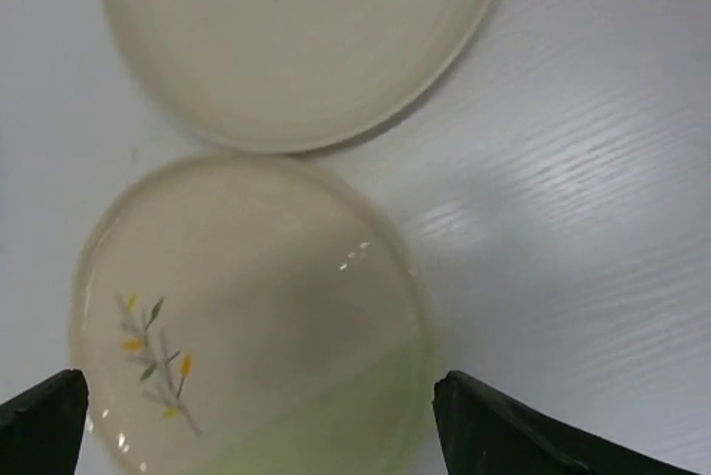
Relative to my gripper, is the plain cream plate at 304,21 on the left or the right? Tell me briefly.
Easy: right.
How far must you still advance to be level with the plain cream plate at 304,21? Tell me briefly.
0.205 m forward.
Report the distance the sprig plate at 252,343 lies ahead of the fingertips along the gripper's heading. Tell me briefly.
Approx. 0.105 m.
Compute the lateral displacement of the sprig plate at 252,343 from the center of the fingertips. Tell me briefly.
From here, 0.005 m to the left.
